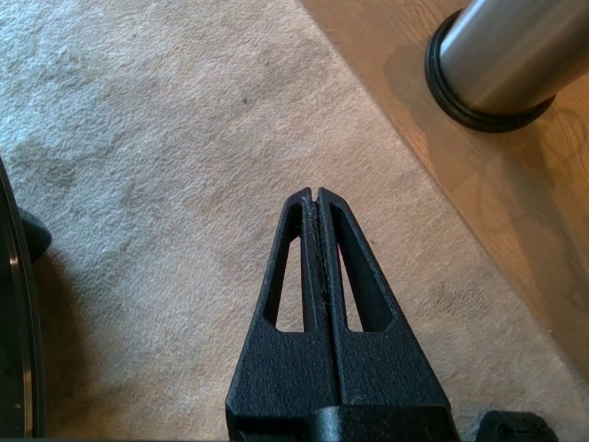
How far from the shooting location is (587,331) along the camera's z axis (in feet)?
2.29

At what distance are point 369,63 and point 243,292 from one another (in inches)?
17.98

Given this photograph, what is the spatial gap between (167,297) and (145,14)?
1.644 ft

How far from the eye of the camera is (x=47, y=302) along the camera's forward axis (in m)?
0.65

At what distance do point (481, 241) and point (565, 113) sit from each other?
28.2 cm

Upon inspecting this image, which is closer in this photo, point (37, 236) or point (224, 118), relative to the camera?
point (37, 236)

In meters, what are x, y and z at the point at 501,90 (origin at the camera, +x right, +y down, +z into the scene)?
(0.315, -0.199, 0.656)

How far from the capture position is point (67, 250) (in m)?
0.67

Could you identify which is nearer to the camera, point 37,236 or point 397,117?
point 37,236

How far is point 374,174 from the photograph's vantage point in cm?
71.7

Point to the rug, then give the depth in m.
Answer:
[175,115], 0.713 m

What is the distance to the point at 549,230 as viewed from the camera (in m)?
0.72

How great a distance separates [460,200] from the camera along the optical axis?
720mm

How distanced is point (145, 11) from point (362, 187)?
19.54 inches

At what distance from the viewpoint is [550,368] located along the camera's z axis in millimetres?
683

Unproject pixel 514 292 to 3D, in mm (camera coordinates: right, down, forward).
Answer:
(359, 117, 699)

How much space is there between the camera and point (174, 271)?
67.1 cm
